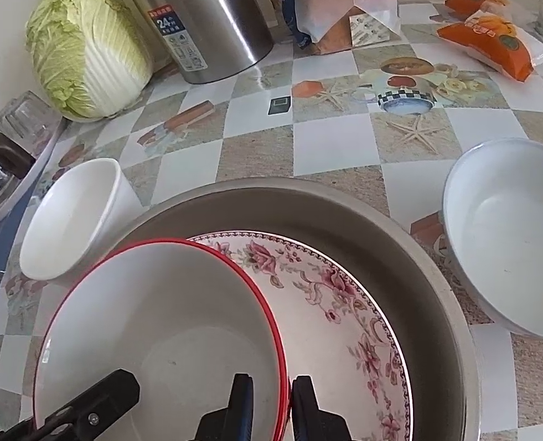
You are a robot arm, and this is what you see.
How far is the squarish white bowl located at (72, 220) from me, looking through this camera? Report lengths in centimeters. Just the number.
29

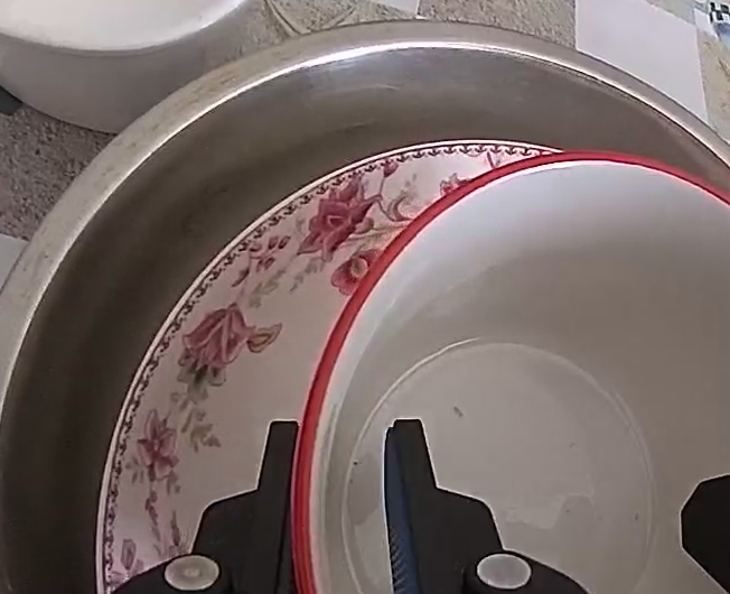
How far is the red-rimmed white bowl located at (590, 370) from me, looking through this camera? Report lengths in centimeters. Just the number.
16

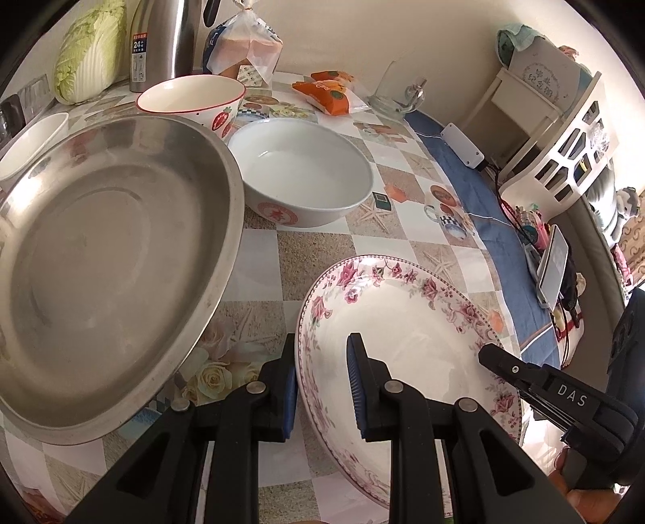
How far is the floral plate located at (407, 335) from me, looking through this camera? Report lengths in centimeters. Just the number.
18

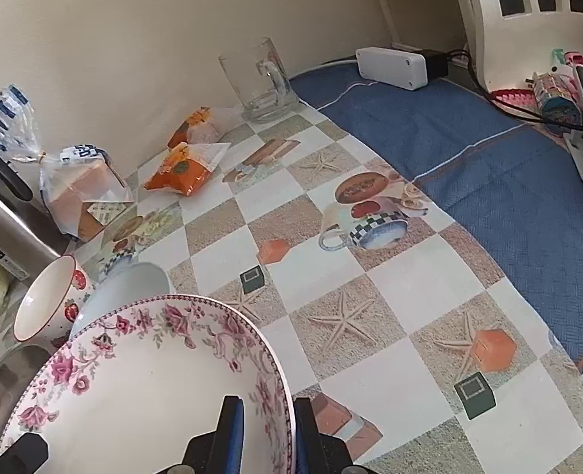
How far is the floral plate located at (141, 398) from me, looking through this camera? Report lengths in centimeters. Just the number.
16

